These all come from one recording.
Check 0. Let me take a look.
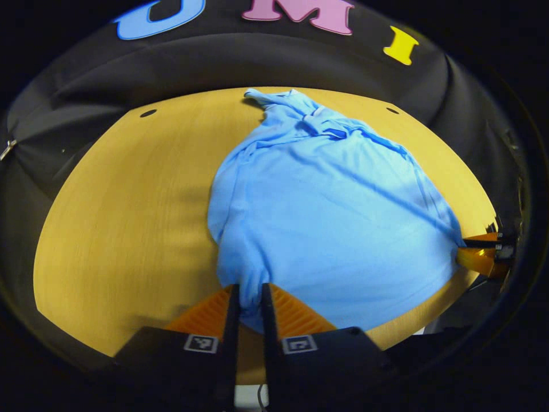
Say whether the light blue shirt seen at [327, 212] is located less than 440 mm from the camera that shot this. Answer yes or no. Yes
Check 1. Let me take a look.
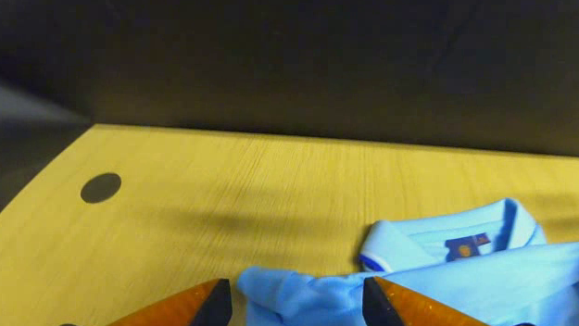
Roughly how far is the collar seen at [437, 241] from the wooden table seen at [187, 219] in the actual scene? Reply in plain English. As the crow flies, the collar seen at [437, 241] to the wooden table seen at [187, 219] is 225 mm.
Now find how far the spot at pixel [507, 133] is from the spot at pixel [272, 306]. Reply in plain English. The distance separating the spot at pixel [272, 306] and the spot at pixel [507, 133] is roughly 310 mm.
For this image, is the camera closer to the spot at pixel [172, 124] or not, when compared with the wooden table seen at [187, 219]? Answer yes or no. No
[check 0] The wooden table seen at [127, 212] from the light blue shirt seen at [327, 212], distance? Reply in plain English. The distance of the wooden table seen at [127, 212] from the light blue shirt seen at [327, 212] is about 231 mm.
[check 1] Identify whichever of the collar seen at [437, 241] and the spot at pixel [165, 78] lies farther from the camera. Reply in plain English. In terms of distance to the camera, between the collar seen at [437, 241] and the spot at pixel [165, 78] the larger belongs to the spot at pixel [165, 78].
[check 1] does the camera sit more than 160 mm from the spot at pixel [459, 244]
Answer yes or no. Yes
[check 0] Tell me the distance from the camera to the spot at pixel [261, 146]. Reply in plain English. The estimated depth of the spot at pixel [261, 146] from the camera is 243 mm.
